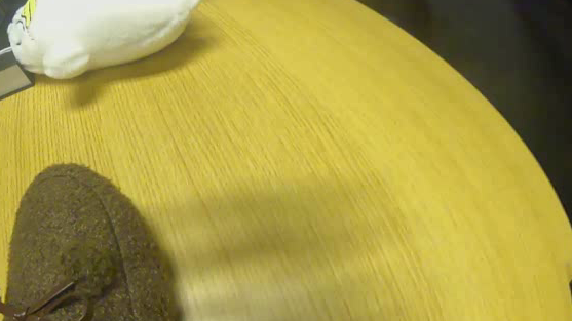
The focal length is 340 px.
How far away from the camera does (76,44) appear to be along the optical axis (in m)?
0.228

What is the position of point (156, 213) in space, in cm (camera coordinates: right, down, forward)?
(-8.3, 3.9, 20.4)

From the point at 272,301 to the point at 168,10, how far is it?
0.859ft

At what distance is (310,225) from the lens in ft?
0.714

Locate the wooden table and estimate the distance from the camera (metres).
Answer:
[338, 195], 0.235 metres

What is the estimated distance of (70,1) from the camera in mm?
215

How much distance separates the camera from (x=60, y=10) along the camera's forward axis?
215 mm

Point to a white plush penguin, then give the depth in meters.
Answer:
[107,10], 0.224 meters

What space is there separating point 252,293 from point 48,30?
0.286 metres

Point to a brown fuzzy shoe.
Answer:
(86, 267)

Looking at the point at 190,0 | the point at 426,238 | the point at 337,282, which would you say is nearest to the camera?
the point at 337,282

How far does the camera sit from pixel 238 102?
0.902 ft

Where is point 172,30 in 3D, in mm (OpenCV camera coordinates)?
(-84, -134, 263)

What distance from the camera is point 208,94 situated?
0.907ft

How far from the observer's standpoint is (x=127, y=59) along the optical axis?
26.9 cm

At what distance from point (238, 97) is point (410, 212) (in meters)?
0.167

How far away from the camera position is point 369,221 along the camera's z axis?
228 mm

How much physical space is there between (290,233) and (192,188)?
2.89 inches

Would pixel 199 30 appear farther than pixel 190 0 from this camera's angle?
Yes

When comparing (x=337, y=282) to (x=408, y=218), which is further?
(x=408, y=218)
